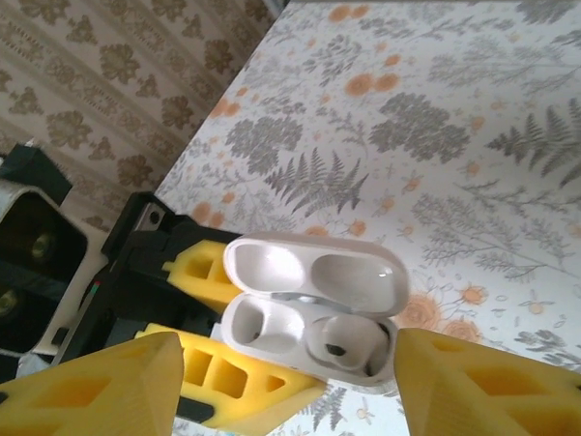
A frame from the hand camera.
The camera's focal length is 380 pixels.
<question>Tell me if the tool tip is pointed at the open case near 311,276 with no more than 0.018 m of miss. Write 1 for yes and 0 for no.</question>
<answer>1</answer>
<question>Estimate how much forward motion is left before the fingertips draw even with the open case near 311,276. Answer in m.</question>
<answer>I'd say 0.025 m.</answer>
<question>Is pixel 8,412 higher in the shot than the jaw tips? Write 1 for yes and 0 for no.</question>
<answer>0.</answer>
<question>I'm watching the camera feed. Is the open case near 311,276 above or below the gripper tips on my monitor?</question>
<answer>In the shot, the open case near 311,276 is above the gripper tips.</answer>
